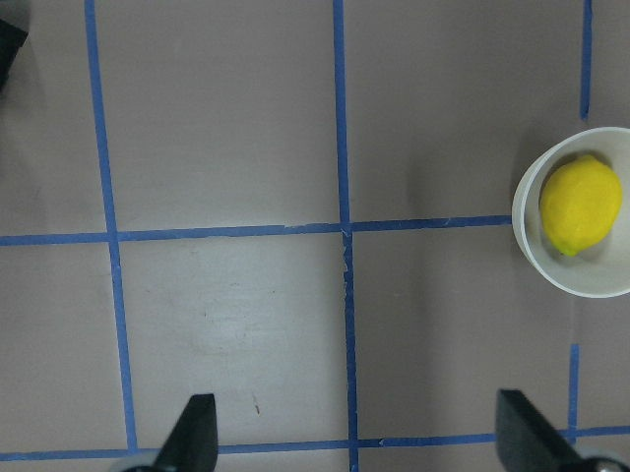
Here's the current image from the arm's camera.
Can you tell how far the bowl at (592, 279) is from the camera? A rough figure will do. -> That's 432 mm.
Pixel (249, 374) vs pixel (559, 436): is the first one nearer the camera? (yes/no) -> No
how far is it pixel (249, 374) to the bowl at (592, 279)
A rough figure will do. -> It's about 354 mm.
What's the depth to pixel (234, 310)? A rough figure will do. -> Estimated at 480 mm.
